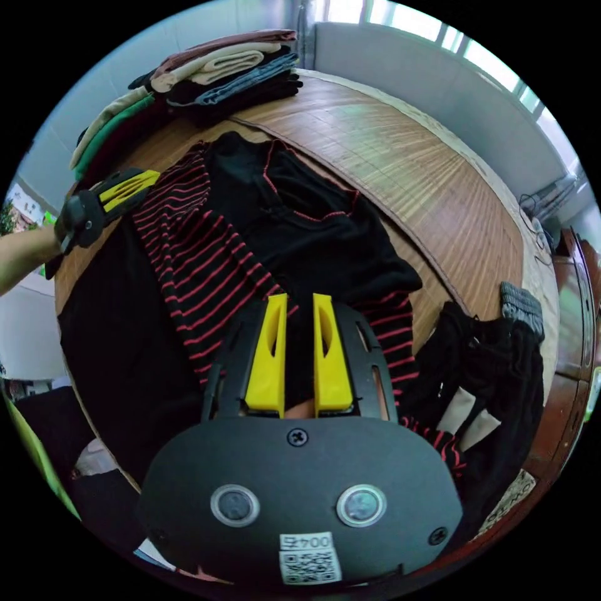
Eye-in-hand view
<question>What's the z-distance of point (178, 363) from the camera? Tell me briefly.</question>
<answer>15.2 cm, roughly.</answer>
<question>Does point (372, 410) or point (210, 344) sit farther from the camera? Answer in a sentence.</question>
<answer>The farther one is point (210, 344).</answer>
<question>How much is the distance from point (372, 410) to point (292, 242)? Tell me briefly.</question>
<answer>Around 16.3 cm.</answer>
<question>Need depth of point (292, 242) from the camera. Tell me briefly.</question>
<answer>Close to 17.5 cm.</answer>
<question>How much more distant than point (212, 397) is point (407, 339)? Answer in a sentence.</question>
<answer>Point (407, 339) sits 10.3 cm further back.</answer>
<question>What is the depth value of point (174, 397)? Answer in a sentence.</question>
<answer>The camera is 14.5 cm from point (174, 397).</answer>
